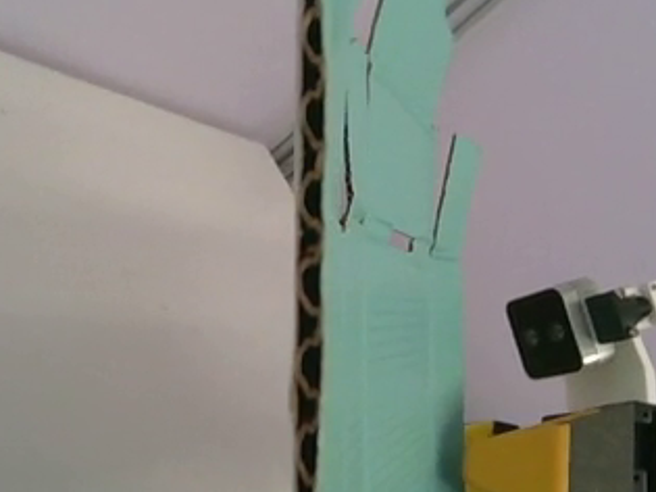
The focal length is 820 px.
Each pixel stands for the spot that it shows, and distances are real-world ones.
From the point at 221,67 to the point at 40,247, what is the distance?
0.326 m

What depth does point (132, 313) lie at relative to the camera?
523mm

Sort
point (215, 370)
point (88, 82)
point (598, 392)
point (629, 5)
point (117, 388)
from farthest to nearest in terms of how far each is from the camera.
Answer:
point (629, 5), point (88, 82), point (215, 370), point (117, 388), point (598, 392)

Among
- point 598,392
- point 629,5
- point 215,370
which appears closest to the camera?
point 598,392

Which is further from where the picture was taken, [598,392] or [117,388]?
[117,388]

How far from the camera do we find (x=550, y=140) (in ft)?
2.647

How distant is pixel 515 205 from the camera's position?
0.819 meters

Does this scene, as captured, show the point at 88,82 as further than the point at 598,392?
Yes

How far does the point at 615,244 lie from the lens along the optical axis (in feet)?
2.526

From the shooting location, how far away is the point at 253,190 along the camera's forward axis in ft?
2.645

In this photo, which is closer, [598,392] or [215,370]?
[598,392]

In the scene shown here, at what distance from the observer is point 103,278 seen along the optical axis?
0.523 metres

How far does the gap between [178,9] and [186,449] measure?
370 mm

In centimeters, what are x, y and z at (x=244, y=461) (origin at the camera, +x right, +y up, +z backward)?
(-5.4, -13.8, -51.7)

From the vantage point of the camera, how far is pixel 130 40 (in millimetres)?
673

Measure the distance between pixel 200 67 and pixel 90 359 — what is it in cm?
36.3

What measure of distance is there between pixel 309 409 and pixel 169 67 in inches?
27.20

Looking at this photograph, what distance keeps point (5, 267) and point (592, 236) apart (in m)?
0.541

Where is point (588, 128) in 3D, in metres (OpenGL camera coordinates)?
(0.247, 0.111, -0.789)

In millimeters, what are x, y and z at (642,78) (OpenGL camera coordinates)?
(289, 153, -766)

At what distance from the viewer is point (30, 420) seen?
1.314 feet

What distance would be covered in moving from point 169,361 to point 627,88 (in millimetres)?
505

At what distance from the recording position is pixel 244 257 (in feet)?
2.295
